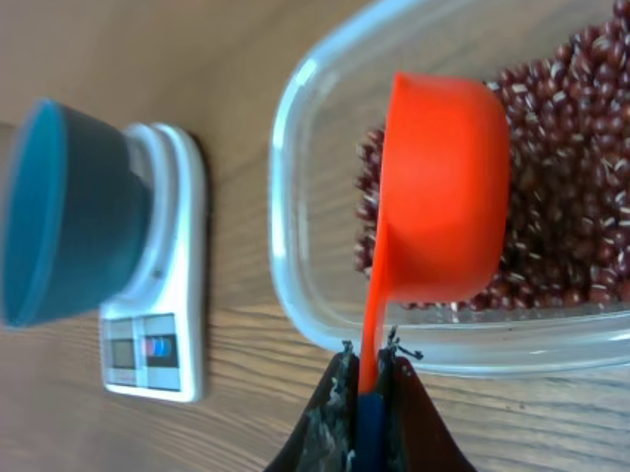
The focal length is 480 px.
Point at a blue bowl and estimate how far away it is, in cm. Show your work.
Location: (77, 207)
Endpoints: (62, 318), (88, 116)
Apparent span = sqrt((88 - 62)^2 + (318 - 116)^2) = 204 px
True span ≈ 13.9 cm
Distance from the camera = focal length * true span / apparent span = 480 * 13.9 / 204 = 32.7 cm
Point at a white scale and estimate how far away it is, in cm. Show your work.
Location: (153, 315)
Endpoints: (151, 397), (154, 124)
Apparent span = sqrt((154 - 151)^2 + (397 - 124)^2) = 273 px
True span ≈ 21.0 cm
Distance from the camera = focal length * true span / apparent span = 480 * 21.0 / 273 = 36.9 cm
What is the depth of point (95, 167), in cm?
31.3
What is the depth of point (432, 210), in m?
0.106
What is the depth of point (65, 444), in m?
0.512
